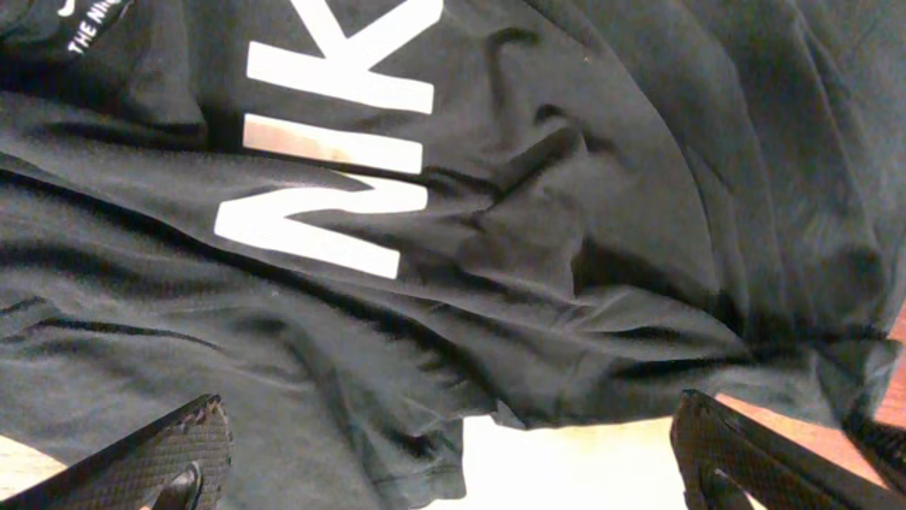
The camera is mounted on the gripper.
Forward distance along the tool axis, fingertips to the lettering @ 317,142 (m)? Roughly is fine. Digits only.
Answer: 0.15
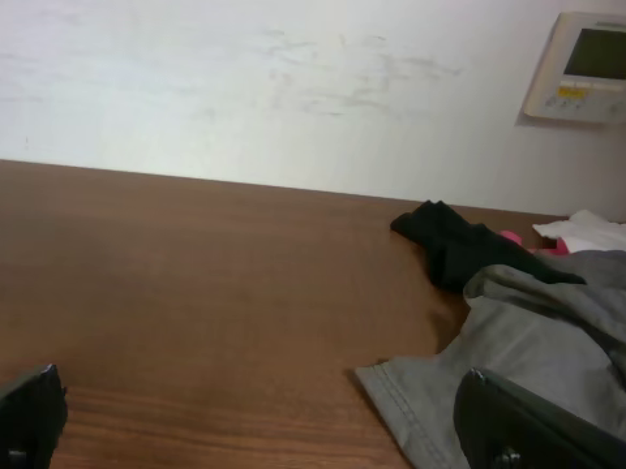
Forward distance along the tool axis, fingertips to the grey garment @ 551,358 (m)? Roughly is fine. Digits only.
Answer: 0.16
